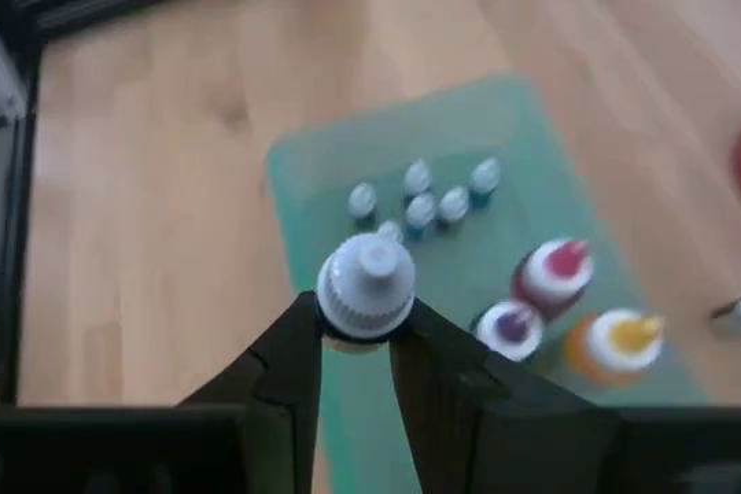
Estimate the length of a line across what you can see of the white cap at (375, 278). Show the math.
Physical size ≈ 2.0 cm
Edge pixels: (330, 324), (405, 249)
Apparent size = sqrt((405 - 330)^2 + (324 - 249)^2) = 106 px
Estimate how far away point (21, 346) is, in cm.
37.6
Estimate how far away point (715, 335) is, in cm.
27.9
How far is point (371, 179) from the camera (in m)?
0.37
